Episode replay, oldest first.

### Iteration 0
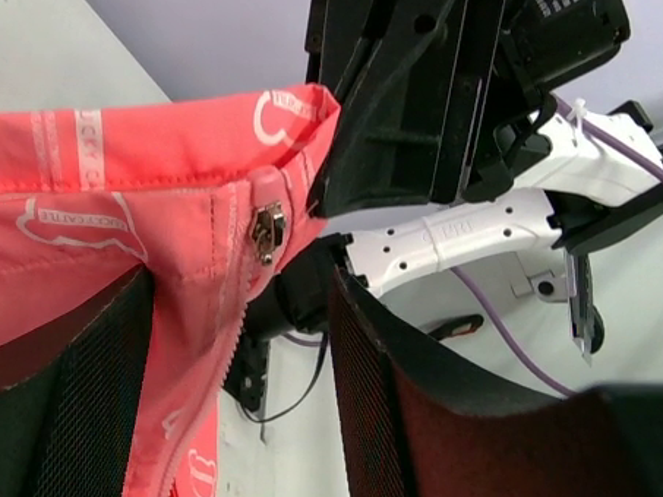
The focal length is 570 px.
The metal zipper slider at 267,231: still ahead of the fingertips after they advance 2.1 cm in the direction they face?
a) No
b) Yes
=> a)

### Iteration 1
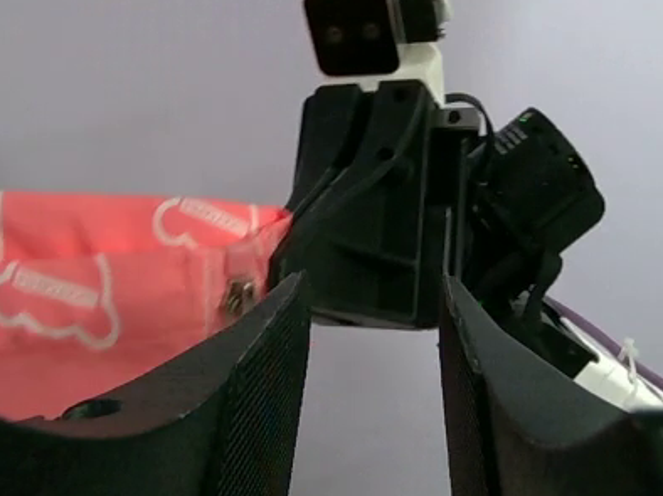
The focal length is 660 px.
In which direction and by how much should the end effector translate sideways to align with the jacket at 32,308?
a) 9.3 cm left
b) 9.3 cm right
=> a)
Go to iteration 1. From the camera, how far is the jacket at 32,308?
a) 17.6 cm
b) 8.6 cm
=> a)
